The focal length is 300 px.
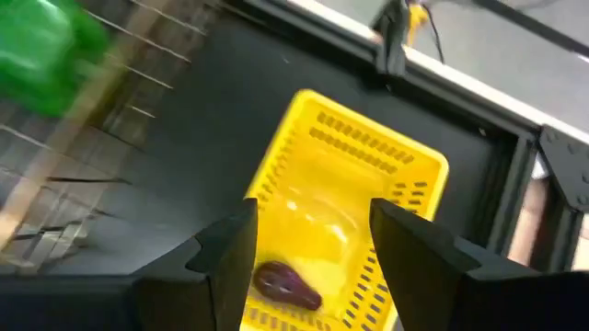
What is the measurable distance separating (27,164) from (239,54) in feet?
0.620

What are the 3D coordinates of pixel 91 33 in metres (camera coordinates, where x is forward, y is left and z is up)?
(0.194, 0.132, 0.085)

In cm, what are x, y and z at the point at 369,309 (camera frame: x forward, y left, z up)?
(20.3, -5.2, -9.9)

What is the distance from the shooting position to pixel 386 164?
0.775 ft

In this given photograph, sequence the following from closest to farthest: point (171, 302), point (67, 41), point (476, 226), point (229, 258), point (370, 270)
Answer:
point (171, 302) → point (229, 258) → point (67, 41) → point (370, 270) → point (476, 226)

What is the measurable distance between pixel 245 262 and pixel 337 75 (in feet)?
0.724

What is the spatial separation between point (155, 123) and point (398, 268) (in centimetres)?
22.4

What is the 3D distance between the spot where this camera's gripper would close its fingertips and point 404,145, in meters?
0.122

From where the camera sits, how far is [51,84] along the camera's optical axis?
0.601 ft

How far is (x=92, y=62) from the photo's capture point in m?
0.200

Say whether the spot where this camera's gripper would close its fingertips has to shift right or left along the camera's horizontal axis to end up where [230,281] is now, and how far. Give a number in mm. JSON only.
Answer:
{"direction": "left", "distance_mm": 26}

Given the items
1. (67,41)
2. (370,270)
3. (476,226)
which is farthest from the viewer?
(476,226)

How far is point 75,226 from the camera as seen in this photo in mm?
226

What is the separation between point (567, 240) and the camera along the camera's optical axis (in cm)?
24.9

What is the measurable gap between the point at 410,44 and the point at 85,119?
0.287 metres

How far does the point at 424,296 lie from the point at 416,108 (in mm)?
231

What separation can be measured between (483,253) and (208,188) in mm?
207

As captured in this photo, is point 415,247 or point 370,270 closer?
point 415,247

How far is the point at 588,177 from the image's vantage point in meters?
0.257

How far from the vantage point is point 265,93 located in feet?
0.857

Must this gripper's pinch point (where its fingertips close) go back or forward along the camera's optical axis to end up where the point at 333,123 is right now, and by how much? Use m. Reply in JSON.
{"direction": "forward", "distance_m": 0.107}

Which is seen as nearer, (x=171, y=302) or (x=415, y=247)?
(x=171, y=302)

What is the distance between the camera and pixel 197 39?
262 mm

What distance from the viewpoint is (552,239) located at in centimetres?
25.0

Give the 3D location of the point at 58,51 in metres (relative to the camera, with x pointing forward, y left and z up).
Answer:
(0.180, 0.142, 0.068)

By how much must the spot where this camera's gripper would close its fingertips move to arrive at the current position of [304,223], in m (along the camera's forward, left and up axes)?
(0.131, 0.002, -0.030)
